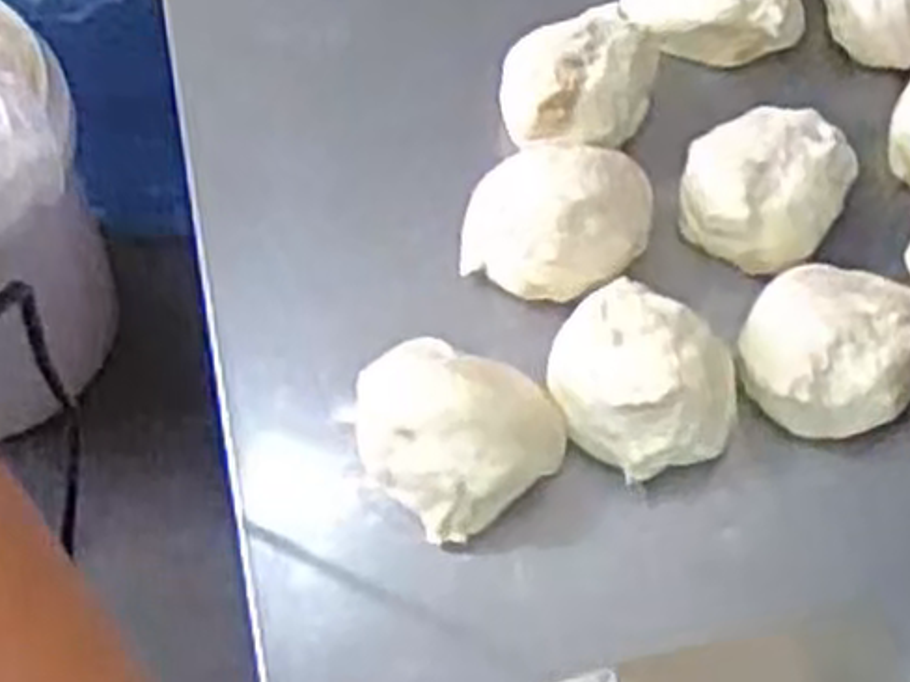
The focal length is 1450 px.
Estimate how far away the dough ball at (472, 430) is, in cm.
54.1
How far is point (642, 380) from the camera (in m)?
0.53
